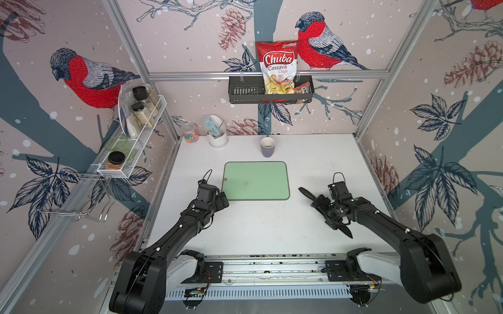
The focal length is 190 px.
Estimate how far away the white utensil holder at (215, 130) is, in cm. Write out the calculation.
Edges: (213, 114), (217, 147)
True span ~ 19.7 cm
Apparent span = sqrt((217 - 213)**2 + (147 - 114)**2) = 33 px
Distance from the camera = focal length * true span / apparent span = 190 * 19.7 / 33 = 113.4 cm
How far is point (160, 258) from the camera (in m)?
0.435
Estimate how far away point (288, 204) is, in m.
0.941
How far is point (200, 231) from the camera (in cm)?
61.7
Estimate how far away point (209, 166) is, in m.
1.084
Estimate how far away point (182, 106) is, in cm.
112.0
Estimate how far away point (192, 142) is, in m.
1.197
